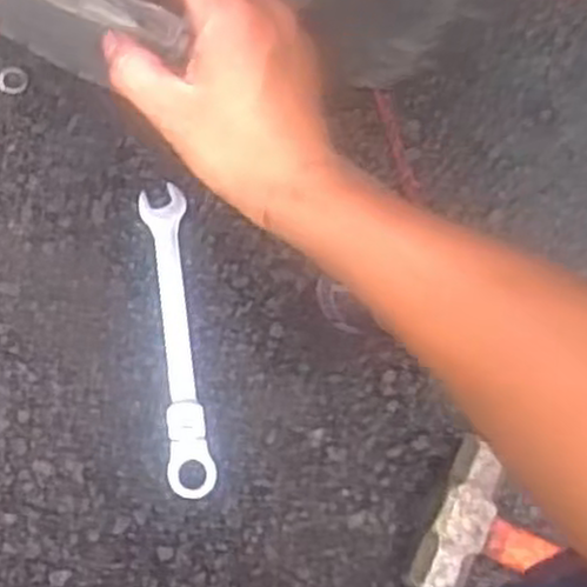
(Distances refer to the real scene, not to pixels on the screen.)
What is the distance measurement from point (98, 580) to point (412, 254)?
1.418 ft

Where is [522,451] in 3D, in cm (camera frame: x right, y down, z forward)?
(7.3, 5.1, 31.1)

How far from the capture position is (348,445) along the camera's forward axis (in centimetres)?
70.5

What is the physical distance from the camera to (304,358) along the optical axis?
712mm

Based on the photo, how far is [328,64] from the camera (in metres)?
0.51

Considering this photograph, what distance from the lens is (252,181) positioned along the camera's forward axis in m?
0.39

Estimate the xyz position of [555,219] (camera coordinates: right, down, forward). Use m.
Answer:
(0.207, -0.061, 0.762)

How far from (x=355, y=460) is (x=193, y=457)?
0.13m

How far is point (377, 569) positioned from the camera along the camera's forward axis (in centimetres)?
69.2

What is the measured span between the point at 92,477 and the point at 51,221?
206mm

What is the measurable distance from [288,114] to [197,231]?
0.34 meters

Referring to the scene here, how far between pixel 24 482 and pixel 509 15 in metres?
0.55

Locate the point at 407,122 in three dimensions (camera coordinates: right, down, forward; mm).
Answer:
(92, -143, 760)

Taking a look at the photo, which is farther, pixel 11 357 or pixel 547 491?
pixel 11 357

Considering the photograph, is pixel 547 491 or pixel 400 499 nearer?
pixel 547 491

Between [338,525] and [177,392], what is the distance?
0.16m

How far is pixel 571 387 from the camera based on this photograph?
299 mm

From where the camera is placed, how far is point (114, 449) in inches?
26.59

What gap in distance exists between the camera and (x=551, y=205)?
0.76 meters

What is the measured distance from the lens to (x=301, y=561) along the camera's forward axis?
68.7 cm
